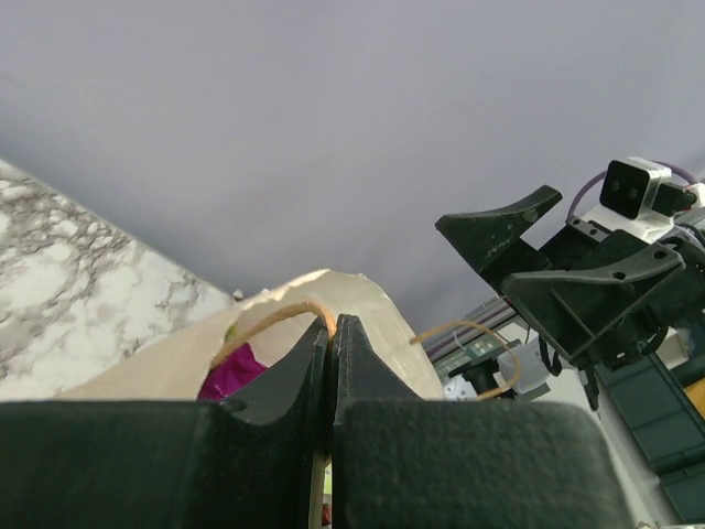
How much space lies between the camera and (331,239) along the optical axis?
26.78 inches

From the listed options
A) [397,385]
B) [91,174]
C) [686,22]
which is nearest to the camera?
[397,385]

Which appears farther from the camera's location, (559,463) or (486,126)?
(486,126)

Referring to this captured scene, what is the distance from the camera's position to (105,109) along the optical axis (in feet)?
1.751

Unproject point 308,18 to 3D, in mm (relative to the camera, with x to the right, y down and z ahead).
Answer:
(-54, -283, 481)

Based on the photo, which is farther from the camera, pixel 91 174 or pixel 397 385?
pixel 91 174

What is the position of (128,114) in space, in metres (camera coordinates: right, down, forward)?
(-0.288, -0.197, 0.539)

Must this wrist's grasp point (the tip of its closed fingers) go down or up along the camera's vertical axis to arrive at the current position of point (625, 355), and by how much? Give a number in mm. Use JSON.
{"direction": "down", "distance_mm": 58}

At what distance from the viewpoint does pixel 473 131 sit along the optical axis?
57.6 cm

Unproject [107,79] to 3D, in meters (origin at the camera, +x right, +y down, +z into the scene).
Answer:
(-0.299, -0.228, 0.512)

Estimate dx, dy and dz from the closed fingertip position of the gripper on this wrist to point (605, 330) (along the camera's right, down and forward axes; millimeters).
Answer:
(179, 23, 147)

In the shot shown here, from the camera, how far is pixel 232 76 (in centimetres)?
51.7

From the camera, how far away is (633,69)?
0.533 metres

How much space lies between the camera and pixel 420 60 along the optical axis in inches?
20.24

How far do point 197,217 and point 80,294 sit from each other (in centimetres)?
19.4

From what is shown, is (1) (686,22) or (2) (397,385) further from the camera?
(1) (686,22)

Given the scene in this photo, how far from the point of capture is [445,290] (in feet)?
2.511

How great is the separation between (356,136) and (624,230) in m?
0.351

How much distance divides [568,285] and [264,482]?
0.924 feet

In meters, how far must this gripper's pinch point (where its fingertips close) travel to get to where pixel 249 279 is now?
0.600

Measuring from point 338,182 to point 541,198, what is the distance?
0.310m

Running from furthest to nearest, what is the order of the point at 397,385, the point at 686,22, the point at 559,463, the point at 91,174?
the point at 91,174
the point at 686,22
the point at 397,385
the point at 559,463

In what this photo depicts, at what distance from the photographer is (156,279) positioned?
60.7 centimetres

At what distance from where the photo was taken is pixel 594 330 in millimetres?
298

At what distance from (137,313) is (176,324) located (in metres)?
0.055

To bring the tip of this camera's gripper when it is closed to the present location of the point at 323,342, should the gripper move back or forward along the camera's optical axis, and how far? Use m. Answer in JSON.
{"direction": "back", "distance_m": 0.036}

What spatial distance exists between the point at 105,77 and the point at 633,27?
628 mm
